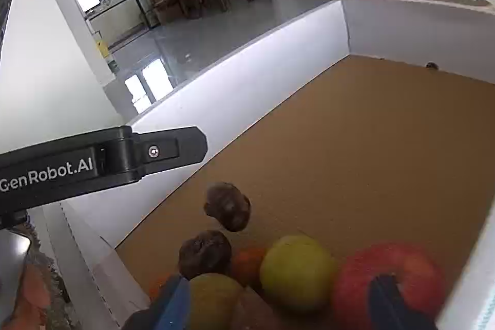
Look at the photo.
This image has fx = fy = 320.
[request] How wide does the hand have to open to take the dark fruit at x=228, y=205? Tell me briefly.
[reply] About 27 mm across.
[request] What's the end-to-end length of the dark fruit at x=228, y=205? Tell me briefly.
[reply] It's 39 mm long.
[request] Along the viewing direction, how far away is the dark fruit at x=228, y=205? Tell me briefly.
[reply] 230 mm, roughly.
